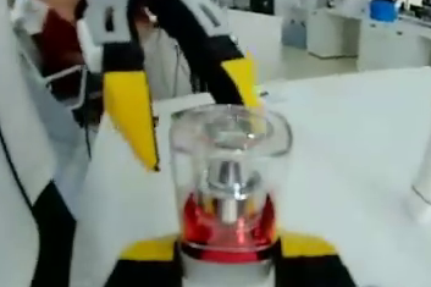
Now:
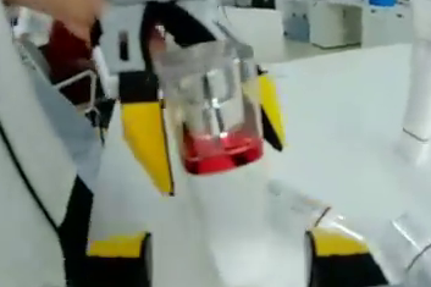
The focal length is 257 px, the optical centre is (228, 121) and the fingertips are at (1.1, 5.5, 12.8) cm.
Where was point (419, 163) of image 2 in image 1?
[423, 222]
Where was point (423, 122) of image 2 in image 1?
out of view
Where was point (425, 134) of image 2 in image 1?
out of view
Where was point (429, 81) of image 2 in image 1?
out of view
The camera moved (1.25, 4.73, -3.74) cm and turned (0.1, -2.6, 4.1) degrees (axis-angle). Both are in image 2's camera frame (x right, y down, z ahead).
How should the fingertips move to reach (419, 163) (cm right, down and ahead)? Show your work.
Match in image 1: (423, 222)
Lens distortion: too large to triangulate
Depth ≈ 24.2 cm
Right of the camera ≈ 22.8 cm
Down from the camera ≈ 5.0 cm
Offset = (right, down, depth) - fingertips = (22.8, 5.0, 24.2) - (1.1, 5.5, 12.8) = (21.7, -0.5, 11.4) cm
If I closed now, would that point be between the fingertips? no
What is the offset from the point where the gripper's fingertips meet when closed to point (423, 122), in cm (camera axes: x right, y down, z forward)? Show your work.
Match in image 1: out of view, so can't triangulate
Depth ≈ 22.1 cm
Right of the camera ≈ 21.2 cm
Down from the camera ≈ 0.2 cm
Offset = (right, down, depth) - fingertips = (21.2, 0.2, 22.1) - (1.1, 5.5, 12.8) = (20.1, -5.3, 9.3) cm
If I closed now, would that point be between the fingertips? no
